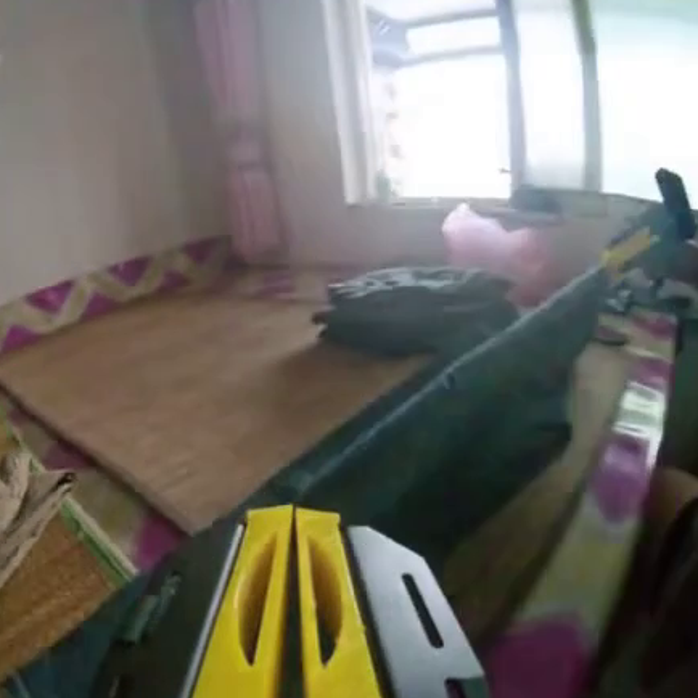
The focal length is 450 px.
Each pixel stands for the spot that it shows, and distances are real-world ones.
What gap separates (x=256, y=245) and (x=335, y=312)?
1400 mm

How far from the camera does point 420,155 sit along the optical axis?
2077 millimetres

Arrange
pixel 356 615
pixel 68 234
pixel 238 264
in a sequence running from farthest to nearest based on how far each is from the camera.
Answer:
1. pixel 238 264
2. pixel 68 234
3. pixel 356 615

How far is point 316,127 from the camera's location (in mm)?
2128

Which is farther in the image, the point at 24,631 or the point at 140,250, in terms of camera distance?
the point at 140,250

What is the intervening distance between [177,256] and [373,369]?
172.0cm

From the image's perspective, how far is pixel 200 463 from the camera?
0.654 meters

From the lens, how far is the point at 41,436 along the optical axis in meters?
0.814

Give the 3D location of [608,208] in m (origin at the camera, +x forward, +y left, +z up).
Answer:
(1.670, -1.007, 0.618)

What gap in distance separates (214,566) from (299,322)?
4.156 feet

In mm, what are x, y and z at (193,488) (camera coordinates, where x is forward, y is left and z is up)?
(592, 219, -188)

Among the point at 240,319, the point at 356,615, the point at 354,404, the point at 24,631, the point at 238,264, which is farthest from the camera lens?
the point at 238,264

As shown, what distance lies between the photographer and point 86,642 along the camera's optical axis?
317 millimetres

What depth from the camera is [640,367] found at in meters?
0.982

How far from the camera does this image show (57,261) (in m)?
1.823

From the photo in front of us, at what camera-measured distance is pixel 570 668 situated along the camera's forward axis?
313 mm

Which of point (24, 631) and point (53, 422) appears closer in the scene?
point (24, 631)

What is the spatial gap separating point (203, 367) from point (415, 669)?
1.058 m

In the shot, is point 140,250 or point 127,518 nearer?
point 127,518

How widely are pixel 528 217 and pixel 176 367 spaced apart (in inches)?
56.03

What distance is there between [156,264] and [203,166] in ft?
1.982

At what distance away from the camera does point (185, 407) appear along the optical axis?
0.852 meters

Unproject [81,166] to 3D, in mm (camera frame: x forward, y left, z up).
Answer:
(1863, 1163, 929)
